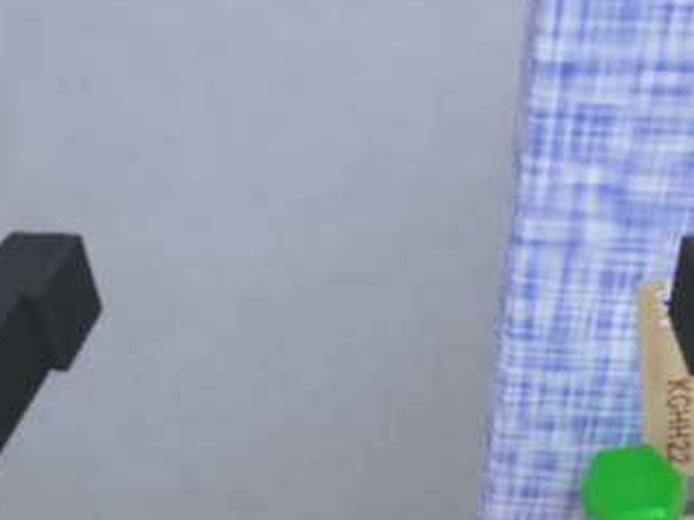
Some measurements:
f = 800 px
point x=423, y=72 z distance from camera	0.993 meters
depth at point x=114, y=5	0.993 meters
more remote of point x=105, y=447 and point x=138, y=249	point x=105, y=447
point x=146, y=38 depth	1.012 meters
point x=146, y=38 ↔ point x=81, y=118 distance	0.155 meters
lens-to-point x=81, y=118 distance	1.089 meters
